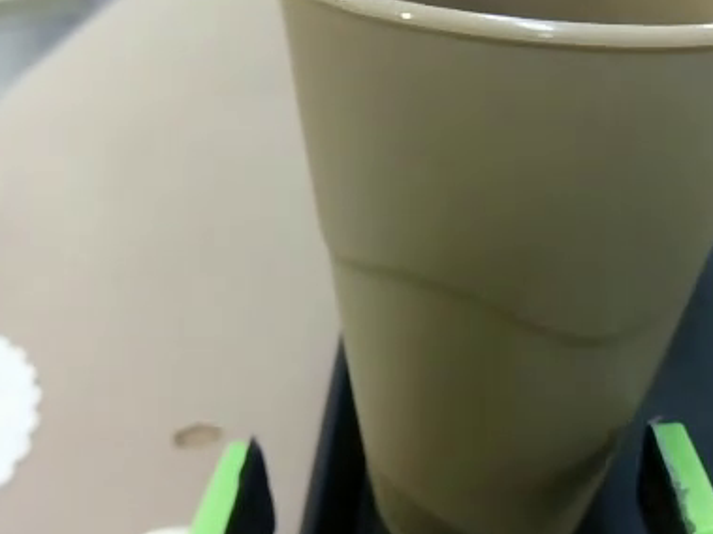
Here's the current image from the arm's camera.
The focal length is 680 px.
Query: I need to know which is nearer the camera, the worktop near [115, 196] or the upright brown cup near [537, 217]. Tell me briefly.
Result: The upright brown cup, by the look of it.
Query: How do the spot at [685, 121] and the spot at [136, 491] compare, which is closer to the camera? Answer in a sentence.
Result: The spot at [685, 121] sits closer.
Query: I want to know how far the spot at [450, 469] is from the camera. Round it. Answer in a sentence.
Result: That's 5 inches.
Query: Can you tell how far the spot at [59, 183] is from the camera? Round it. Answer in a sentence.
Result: I'd estimate 14 inches.
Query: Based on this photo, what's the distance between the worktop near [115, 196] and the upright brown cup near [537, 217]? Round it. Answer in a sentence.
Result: It comes to 11 inches.
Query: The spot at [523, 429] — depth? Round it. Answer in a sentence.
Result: It's about 5 inches away.
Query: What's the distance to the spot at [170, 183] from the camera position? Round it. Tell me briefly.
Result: Looks like 13 inches.
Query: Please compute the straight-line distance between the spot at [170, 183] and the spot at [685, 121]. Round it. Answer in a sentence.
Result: That's roughly 12 inches.
